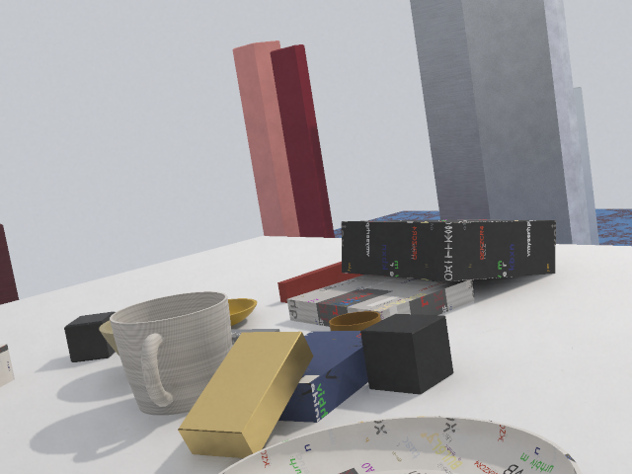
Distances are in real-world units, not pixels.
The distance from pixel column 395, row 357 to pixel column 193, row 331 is 13 cm.
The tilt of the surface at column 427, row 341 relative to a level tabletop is 90°.
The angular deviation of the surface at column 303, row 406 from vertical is 0°.
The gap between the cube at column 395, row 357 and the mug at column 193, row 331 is 10 cm.
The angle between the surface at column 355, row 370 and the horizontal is 90°.
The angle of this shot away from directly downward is 82°.
